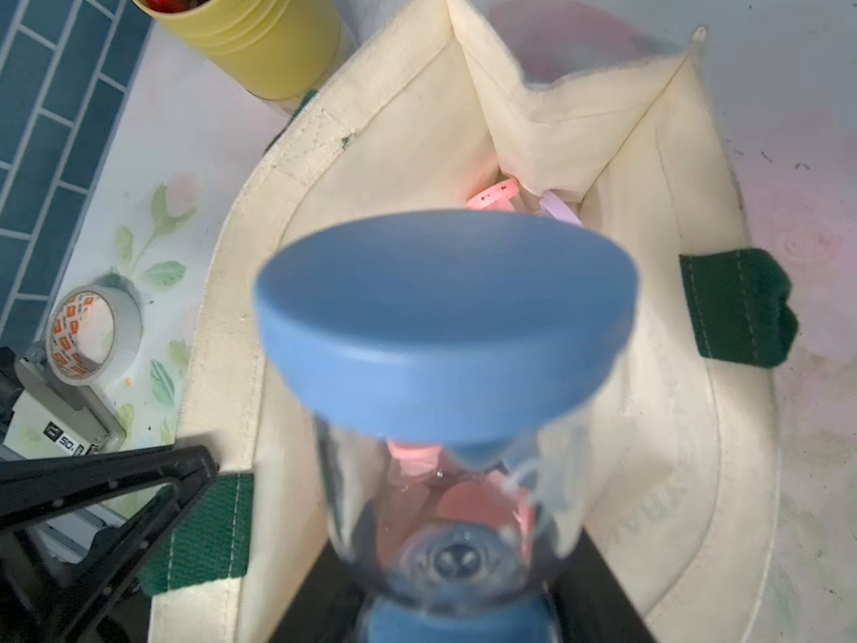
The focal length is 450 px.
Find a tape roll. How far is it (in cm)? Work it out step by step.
Position in the image: (98, 314)
Endpoints: (45, 335), (140, 335)
Span in the image = 140 - 45 = 95 px
Actual span ≈ 9.7 cm
Depth = focal length · actual span / span in the image = 450 · 9.7 / 95 = 45.9 cm
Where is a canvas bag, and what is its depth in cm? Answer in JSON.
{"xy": [429, 115], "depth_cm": 23.0}
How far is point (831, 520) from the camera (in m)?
0.310
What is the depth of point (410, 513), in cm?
6.5
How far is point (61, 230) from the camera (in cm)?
51.2
